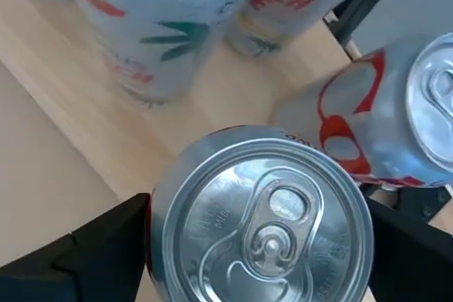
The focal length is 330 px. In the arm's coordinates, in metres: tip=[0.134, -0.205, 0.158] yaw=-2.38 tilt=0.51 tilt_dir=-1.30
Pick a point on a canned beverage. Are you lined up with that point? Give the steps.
Canned beverage: at (262, 237)
Spot straight below the gripper: (253, 209)
Gap right in the image ≈ -0.006 m (measured parallel to the ground, though from here the point appears right of the landing spot)
Gap up in the image ≈ -0.005 m
Image right, in the arm's axes = (cos(yaw), sin(yaw)) = (cos(-2.38), sin(-2.38)) = (-0.724, -0.690)
Image up, in the arm's axes = (-sin(yaw), cos(yaw)) = (0.690, -0.724)
Move = gap right × image right + gap up × image up = -0.006 × (-0.724, -0.690) + (-0.005) × (0.690, -0.724) = (0.001, 0.008) m
Target = tip + move = (0.134, -0.205) + (0.001, 0.008) = (0.135, -0.197) m
Length of the move = √(0.001² + 0.008²) = 0.008 m
Lined up (within 0.02 m)? 0.008 < 0.02, so yes
